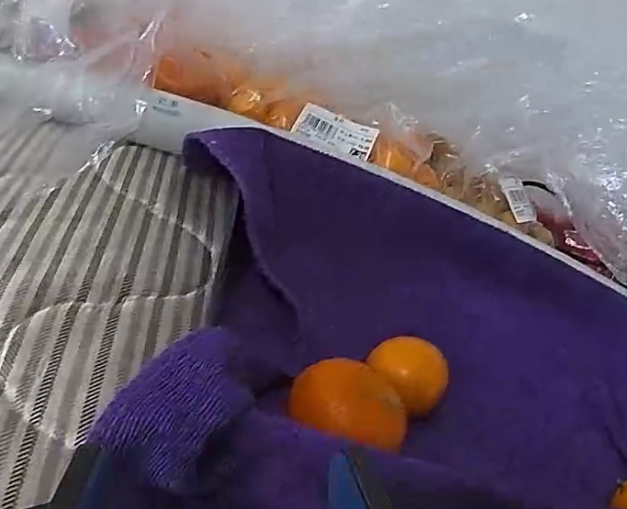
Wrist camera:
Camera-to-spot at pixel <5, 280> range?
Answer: Approximately 19.5 centimeters.
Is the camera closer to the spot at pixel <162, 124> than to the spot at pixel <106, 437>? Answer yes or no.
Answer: No
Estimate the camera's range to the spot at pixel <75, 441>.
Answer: Depth: 15.5 centimeters.
